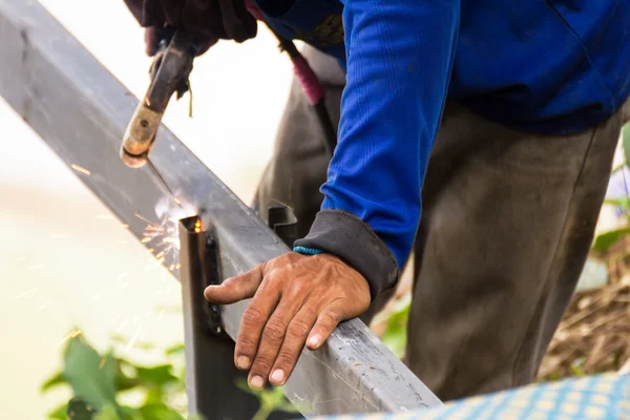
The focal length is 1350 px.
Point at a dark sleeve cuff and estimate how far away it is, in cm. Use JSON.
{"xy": [354, 248], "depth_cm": 139.6}
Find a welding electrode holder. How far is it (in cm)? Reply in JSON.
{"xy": [159, 96], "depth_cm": 167.2}
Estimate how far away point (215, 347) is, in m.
1.618
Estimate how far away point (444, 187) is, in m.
1.850
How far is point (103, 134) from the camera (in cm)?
172.3
